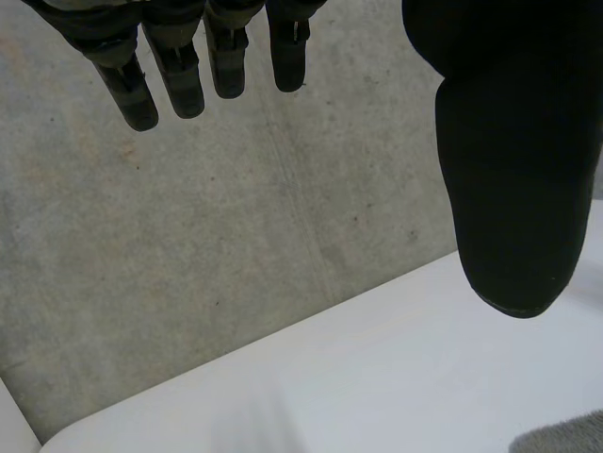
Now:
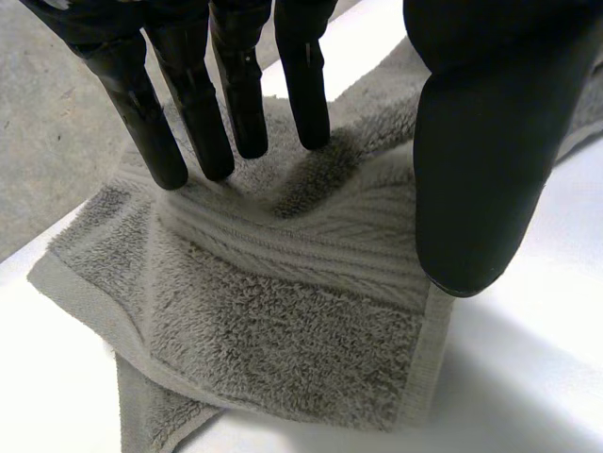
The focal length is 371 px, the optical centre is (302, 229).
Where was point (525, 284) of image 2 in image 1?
out of view
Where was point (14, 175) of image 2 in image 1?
[173, 326]
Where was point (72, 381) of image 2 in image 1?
out of view
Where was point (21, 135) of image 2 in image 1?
[191, 297]
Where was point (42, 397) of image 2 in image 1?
out of view
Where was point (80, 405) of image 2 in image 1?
out of view
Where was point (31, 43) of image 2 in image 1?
[227, 233]
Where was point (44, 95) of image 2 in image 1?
[220, 270]
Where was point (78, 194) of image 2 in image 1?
[213, 352]
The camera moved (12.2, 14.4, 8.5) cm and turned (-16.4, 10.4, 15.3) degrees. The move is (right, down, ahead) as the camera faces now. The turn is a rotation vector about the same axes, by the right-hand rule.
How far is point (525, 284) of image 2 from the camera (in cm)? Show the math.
In image 1: out of view, so can't triangulate
Depth ≈ 28.9 cm
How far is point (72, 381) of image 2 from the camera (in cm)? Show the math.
In image 1: out of view, so can't triangulate
Depth ≈ 38.2 cm
